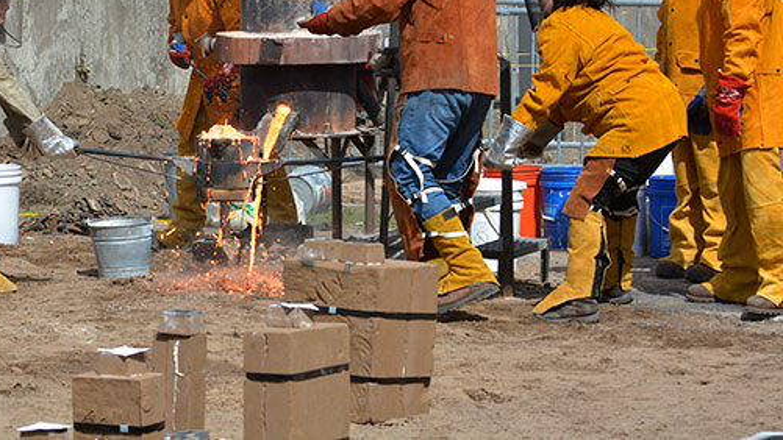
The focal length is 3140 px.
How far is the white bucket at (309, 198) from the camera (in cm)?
2026.0
